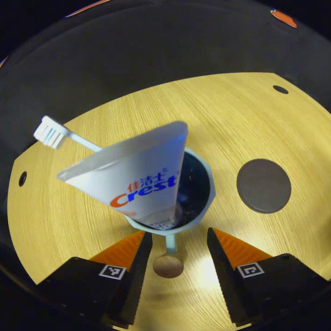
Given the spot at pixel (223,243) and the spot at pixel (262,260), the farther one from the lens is the spot at pixel (223,243).
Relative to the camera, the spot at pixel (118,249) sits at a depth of three inches.
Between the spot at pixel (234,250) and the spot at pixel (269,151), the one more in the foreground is the spot at pixel (234,250).
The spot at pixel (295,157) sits eight inches from the camera.
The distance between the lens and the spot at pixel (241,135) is ten inches.
